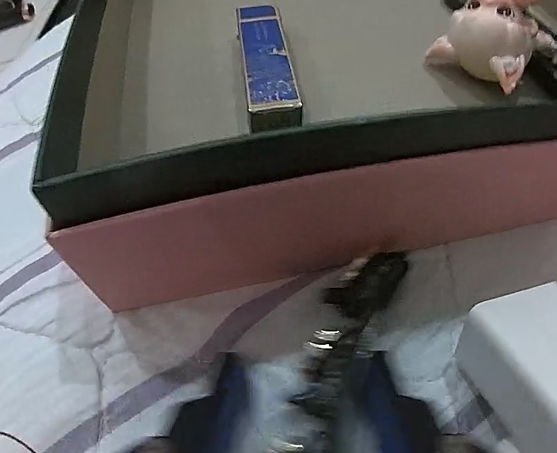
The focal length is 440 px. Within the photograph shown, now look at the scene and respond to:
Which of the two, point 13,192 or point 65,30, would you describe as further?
point 65,30

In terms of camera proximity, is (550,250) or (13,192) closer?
(550,250)

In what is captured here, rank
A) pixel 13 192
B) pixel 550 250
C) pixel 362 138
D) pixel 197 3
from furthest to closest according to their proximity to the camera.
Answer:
pixel 197 3
pixel 13 192
pixel 550 250
pixel 362 138

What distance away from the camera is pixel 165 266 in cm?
11.1

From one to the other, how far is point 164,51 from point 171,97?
0.040 m

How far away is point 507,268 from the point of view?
5.27 inches

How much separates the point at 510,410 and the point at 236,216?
0.083 m

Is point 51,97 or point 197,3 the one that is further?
point 197,3

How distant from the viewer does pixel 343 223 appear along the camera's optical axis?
113 millimetres

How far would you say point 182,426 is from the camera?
8.8 centimetres

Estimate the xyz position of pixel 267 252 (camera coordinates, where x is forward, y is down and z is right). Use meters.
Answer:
(0.117, 0.007, -0.003)

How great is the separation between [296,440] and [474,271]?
0.079 m

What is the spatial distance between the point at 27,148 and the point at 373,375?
17.1cm

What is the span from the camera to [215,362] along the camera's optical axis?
119mm

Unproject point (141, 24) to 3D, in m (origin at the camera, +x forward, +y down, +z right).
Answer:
(0.218, -0.114, -0.078)

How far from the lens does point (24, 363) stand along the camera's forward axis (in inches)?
4.66

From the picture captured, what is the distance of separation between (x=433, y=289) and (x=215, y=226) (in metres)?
0.072

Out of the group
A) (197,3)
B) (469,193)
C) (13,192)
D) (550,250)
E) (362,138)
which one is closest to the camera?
(362,138)

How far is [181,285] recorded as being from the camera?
4.76 inches

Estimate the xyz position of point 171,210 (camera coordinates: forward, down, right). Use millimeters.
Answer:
(95, -4, -24)

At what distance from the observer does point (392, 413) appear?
0.089 meters

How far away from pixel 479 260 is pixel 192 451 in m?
0.108

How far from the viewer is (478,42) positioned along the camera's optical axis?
157mm
